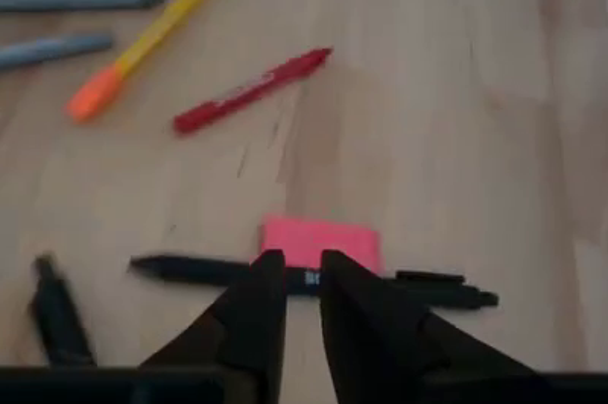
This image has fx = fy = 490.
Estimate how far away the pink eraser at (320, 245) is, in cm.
20.2
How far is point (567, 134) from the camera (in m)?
0.262
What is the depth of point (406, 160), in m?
0.229
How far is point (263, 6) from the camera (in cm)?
24.6
